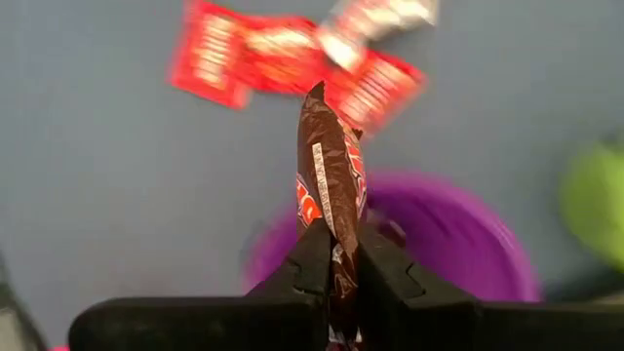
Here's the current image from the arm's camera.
* **farther from viewpoint the purple basket located at (458,239) vs the dark maroon candy bar located at (330,160):** purple basket
* **the purple basket located at (458,239) distance from the spot at pixel (171,164) (metres):** 0.274
* **camera-to-spot at pixel (295,30) distance (metres):** 0.281
* **the spot at pixel (159,34) depth from viewpoint (metres):** 0.302
* **Euclidean distance the dark maroon candy bar located at (330,160) to the spot at pixel (295,30) (metres):** 0.218
* **more remote of the spot at pixel (171,164) and the spot at pixel (159,308):** spot at pixel (171,164)
* **camera-nearest of the spot at pixel (369,58) and the spot at pixel (342,286):** spot at pixel (342,286)
* **viewer distance to the spot at pixel (546,105) (metres):** 0.280
